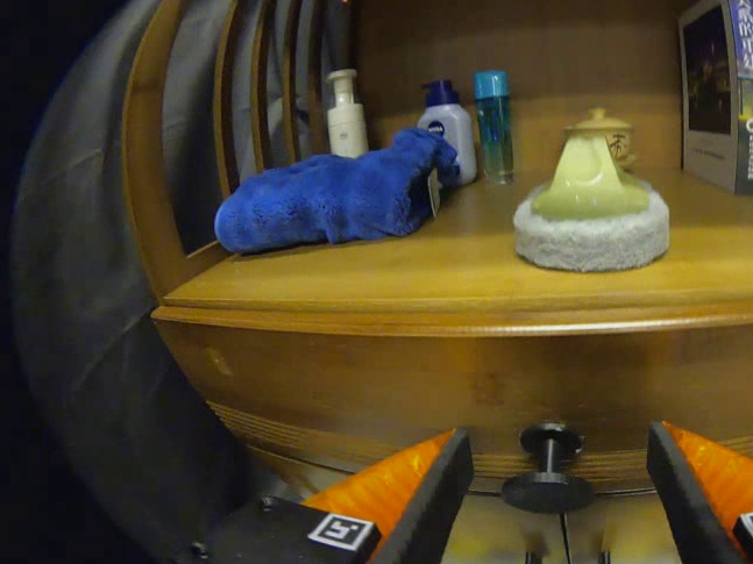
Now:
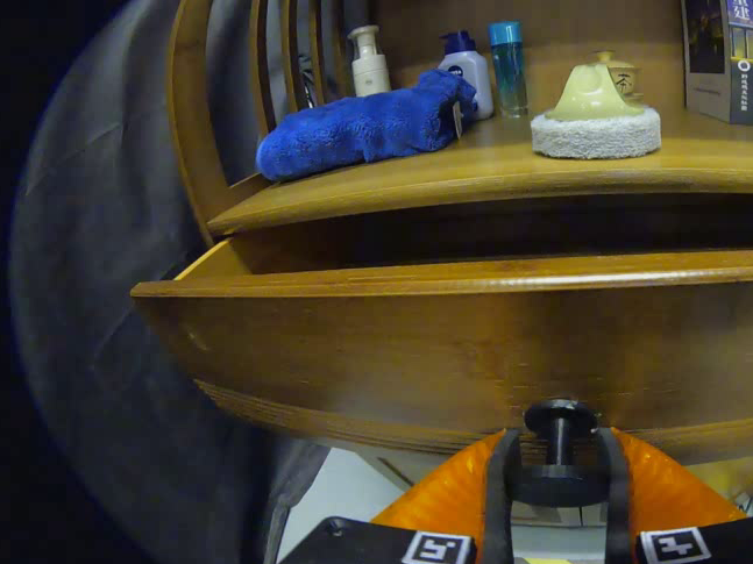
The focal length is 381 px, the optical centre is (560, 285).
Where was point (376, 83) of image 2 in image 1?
[351, 137]
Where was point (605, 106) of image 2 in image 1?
[604, 201]
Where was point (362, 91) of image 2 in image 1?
[336, 146]
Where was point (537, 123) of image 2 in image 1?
[520, 220]
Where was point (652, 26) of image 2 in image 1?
[649, 75]
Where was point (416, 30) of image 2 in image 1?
[398, 75]
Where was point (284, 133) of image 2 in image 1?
[241, 201]
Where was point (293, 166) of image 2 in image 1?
[252, 241]
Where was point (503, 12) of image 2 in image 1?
[490, 57]
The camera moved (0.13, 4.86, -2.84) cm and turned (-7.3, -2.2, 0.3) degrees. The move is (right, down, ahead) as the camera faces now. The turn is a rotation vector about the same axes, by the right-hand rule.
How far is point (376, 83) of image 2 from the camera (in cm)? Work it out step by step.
Same point in image 1: (351, 137)
Lens distortion: too large to triangulate
Depth ≈ 36.7 cm
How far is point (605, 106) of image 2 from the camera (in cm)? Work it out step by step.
Same point in image 1: (604, 201)
Lens distortion: too large to triangulate
Depth ≈ 18.4 cm
